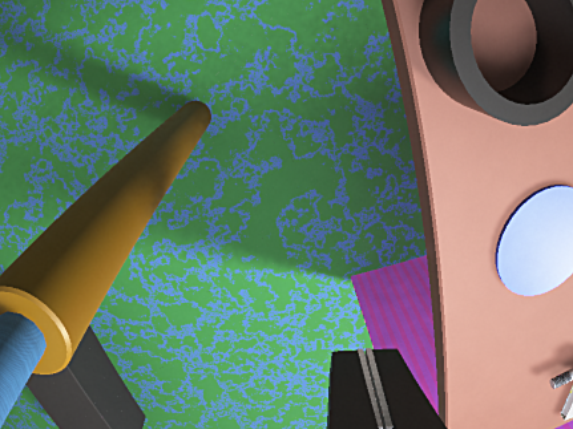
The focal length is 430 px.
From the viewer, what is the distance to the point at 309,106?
3.815ft

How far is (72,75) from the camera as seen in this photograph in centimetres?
108.9

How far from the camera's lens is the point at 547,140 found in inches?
10.58

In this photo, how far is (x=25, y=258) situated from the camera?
0.320 metres

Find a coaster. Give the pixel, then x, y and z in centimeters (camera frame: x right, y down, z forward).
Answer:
[544,239], at (20.0, 2.2, 29.6)

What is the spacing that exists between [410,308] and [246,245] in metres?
0.522

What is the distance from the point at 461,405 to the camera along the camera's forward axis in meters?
0.370

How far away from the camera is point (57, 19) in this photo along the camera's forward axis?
3.352 feet

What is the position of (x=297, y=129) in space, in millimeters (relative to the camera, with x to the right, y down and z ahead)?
(30, -236, 1187)

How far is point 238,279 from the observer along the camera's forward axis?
4.489 feet

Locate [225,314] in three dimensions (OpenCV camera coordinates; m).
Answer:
(-0.204, 0.336, 1.420)

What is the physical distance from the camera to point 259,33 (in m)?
1.078
